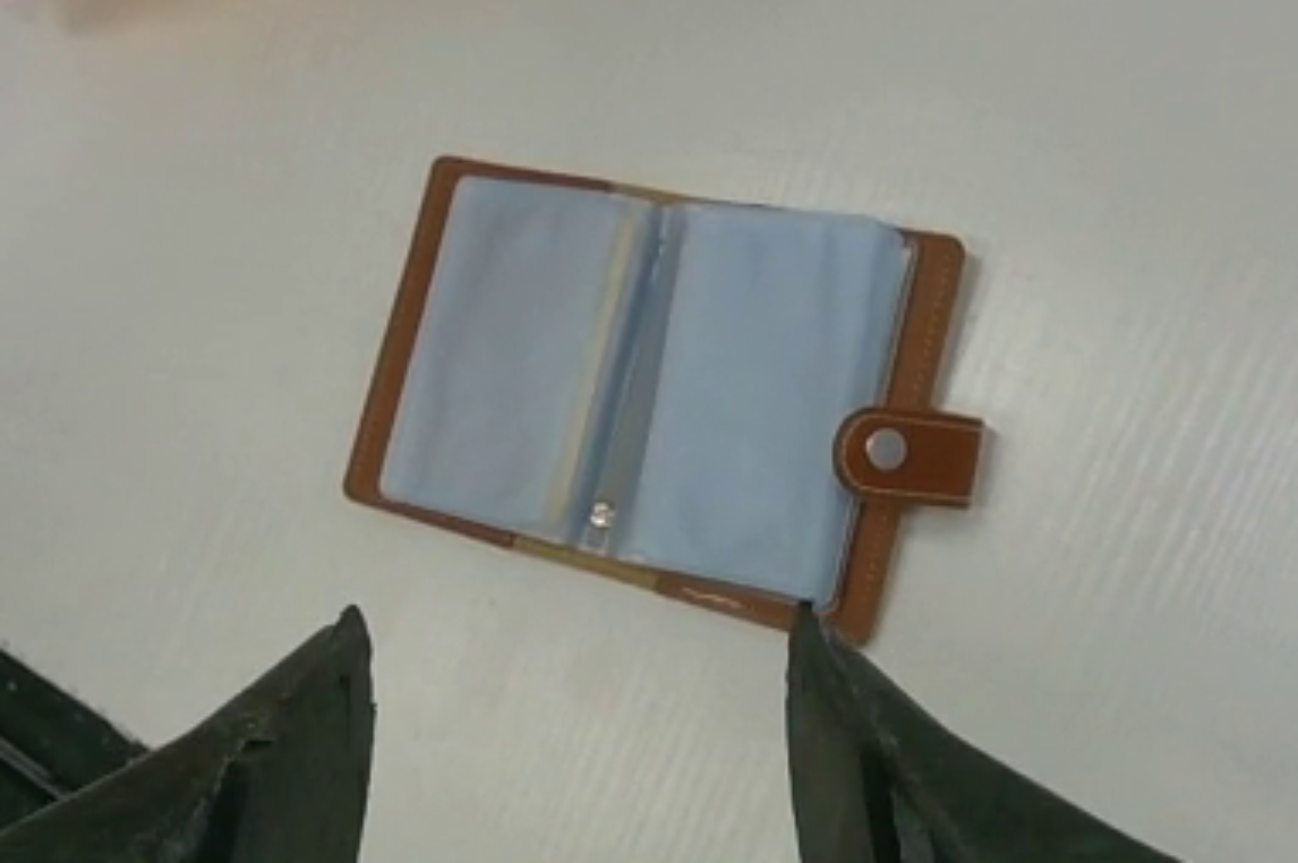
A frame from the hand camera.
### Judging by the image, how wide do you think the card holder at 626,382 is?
Approximately 3.9 in.

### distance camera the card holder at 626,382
Approximately 13.8 in.

